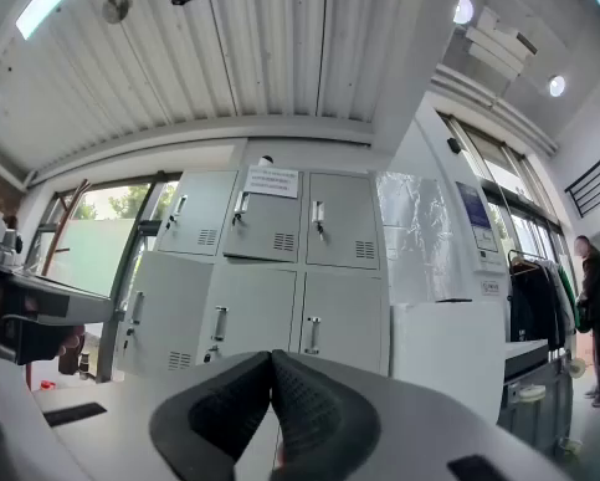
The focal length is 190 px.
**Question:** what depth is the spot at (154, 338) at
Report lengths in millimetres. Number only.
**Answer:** 436

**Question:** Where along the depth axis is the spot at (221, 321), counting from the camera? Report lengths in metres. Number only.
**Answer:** 0.527

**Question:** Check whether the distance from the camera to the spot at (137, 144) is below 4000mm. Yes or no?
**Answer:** yes

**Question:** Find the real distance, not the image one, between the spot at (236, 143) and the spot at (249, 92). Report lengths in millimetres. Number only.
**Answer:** 491

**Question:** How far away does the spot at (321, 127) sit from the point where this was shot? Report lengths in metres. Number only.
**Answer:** 1.642

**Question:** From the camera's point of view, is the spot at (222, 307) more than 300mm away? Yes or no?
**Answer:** yes

